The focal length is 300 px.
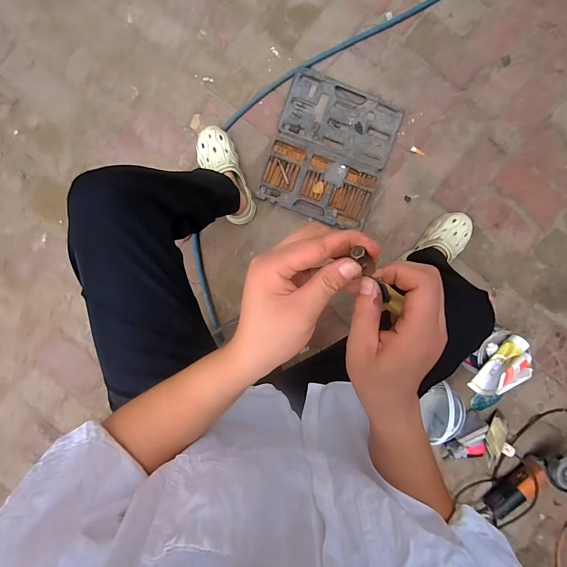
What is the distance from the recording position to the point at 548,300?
930 mm

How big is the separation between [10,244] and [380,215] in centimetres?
110.2

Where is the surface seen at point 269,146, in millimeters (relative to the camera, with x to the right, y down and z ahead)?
(-41, -406, 878)

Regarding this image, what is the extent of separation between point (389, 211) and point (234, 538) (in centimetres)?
88.1

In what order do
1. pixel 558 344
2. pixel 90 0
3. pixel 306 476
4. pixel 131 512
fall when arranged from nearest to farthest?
pixel 131 512, pixel 306 476, pixel 90 0, pixel 558 344

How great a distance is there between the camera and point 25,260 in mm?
908

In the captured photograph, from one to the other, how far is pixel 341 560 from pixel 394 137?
0.945 metres

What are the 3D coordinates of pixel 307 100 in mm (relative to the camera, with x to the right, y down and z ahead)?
(72, -533, 855)

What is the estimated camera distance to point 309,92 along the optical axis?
85.4cm

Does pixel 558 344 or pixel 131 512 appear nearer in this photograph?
pixel 131 512

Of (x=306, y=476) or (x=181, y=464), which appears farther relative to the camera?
(x=306, y=476)

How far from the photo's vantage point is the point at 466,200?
0.912 m

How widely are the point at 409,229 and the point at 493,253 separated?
0.885 ft

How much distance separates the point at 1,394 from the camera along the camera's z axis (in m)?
0.925

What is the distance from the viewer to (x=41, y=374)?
0.926 metres

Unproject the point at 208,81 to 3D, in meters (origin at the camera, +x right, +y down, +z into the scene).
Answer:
(-0.220, -0.594, 0.867)

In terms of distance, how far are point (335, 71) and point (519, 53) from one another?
51.5 centimetres

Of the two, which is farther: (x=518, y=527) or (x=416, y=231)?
(x=518, y=527)

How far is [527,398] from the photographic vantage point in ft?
3.165

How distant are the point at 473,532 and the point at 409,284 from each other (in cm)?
26.8

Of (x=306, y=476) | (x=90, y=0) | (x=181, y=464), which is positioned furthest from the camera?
(x=90, y=0)

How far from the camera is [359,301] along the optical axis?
0.233m

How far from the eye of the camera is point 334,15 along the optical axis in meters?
0.849
